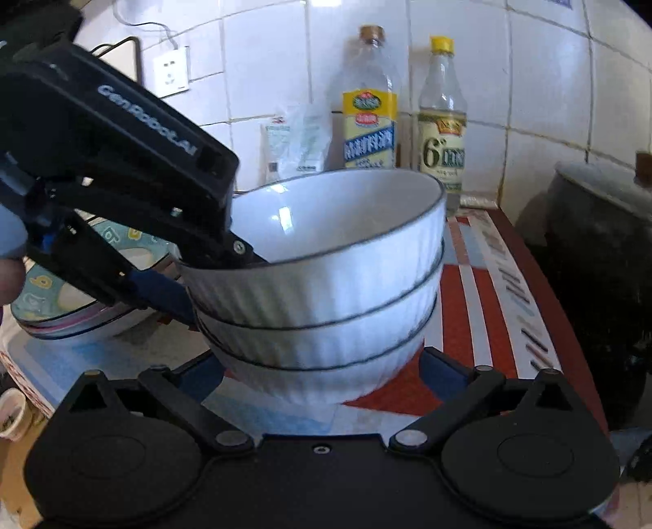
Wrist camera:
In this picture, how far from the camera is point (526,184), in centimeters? About 37.6 centimeters from the camera.
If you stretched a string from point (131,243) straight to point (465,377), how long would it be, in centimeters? About 33.8 centimeters.
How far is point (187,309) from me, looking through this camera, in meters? Its depth is about 0.149 meters.
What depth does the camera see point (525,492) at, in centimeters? Somewhere near 3.4 centimeters.
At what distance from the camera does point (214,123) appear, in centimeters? Depth: 47.3 centimeters.
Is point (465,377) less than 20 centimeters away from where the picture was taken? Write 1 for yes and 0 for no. 1
